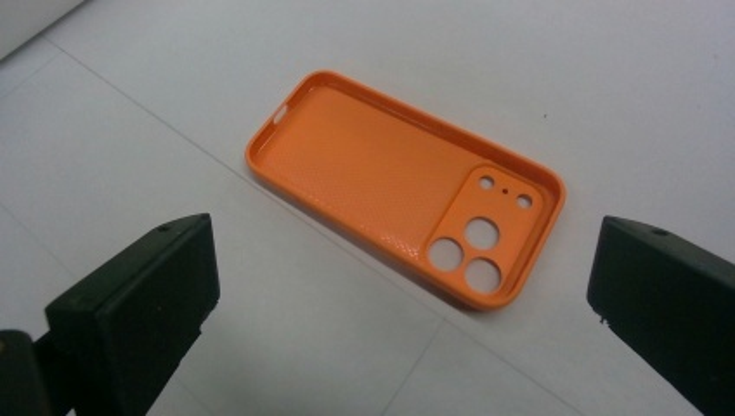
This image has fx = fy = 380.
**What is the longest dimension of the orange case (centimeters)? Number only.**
15.7

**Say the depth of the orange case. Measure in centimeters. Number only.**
20.0

